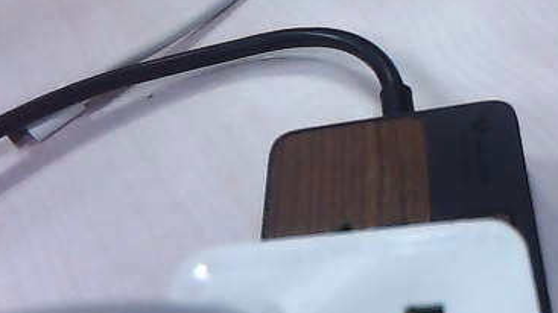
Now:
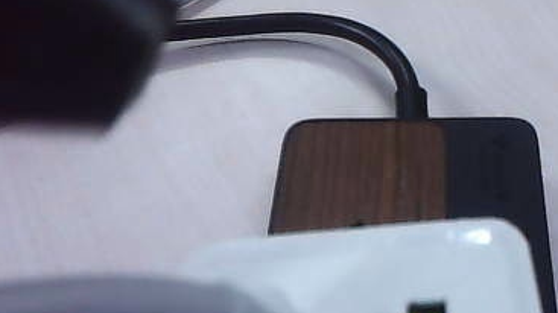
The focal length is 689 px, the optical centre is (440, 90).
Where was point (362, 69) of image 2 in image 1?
[352, 74]
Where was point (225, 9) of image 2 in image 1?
[217, 37]
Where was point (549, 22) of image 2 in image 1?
[533, 0]
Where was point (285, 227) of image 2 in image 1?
[275, 235]
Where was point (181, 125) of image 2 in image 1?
[185, 154]
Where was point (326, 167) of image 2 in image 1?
[311, 175]
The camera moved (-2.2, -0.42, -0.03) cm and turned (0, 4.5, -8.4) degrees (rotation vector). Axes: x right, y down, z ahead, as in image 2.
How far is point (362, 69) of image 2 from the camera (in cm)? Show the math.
Match in image 1: (352, 74)
Lens distortion: small
Corrected for the turn = (352, 74) rotated by (0, -4.5, 8.4) degrees = (300, 57)
Shift in x = 300 - 362 = -62 px
Pixels from centre = 300 - 440 = -140 px
Depth = (focal length * move right - pixels from centre * move ahead) / shift = (689 * (-2.2) - (-140) * (-0.03)) / (-62) = (-1515.8 - 4.2) / (-62) = -1520 / (-62) = 24.5 cm
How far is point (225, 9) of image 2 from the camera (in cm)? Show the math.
Match in image 1: (217, 37)
Lens distortion: small
Corrected for the turn = (217, 37) rotated by (0, -4.5, 8.4) degrees = (166, -1)
Shift in x = 166 - 225 = -59 px
Pixels from centre = 166 - 440 = -274 px
Depth = (focal length * move right - pixels from centre * move ahead) / shift = (689 * (-2.2) - (-274) * (-0.03)) / (-59) = (-1515.8 - 8.22) / (-59) = -1524.02 / (-59) = 25.8 cm
